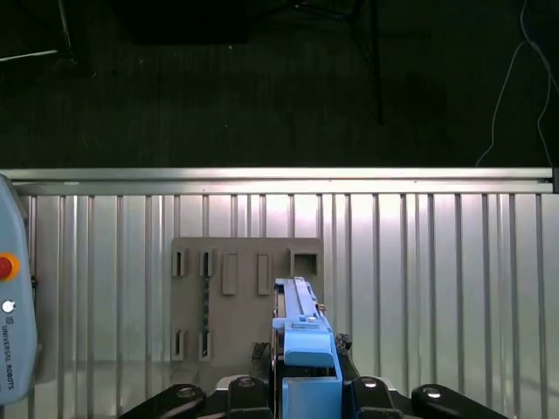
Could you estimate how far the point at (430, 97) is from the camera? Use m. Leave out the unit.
1.306
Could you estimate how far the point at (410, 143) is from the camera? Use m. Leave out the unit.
1.295
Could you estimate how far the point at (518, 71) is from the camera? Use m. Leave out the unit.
1.328
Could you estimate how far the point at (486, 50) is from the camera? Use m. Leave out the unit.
1.324
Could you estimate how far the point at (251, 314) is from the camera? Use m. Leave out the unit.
0.466
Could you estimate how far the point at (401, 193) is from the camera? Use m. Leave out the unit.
0.490
